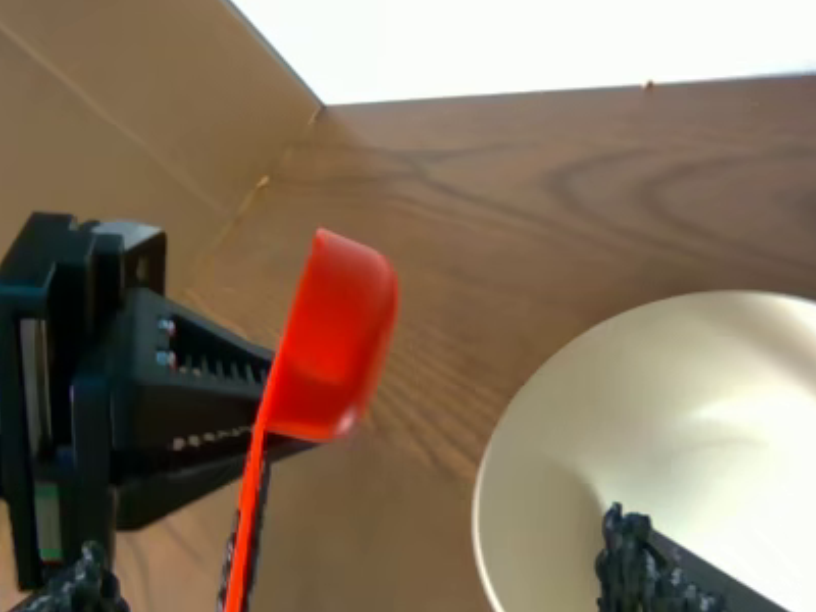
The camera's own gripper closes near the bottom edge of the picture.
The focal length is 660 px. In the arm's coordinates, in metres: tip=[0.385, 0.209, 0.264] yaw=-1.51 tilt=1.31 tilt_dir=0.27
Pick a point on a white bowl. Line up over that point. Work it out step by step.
White bowl: at (737, 413)
Going straight down, the gripper lands: below the picture
Gap right in the picture ≈ 0.058 m
Gap up in the picture ≈ 0.148 m
Picture right, in the arm's axes = (cos(yaw), sin(yaw)) = (cos(-1.51), sin(-1.51)) = (0.061, -0.998)
Picture up, in the arm's axes = (-sin(yaw), cos(yaw)) = (0.998, 0.061)
Move = gap right × picture right + gap up × picture up = 0.058 × (0.061, -0.998) + 0.148 × (0.998, 0.061) = (0.151, -0.049) m
Goal = tip + move = (0.385, 0.209) + (0.151, -0.049) = (0.536, 0.160) m
Length of the move = √(0.151² + (-0.049)²) = 0.159 m
Lined up before moving (within 0.02 m)? 0.159 ≥ 0.02, so no
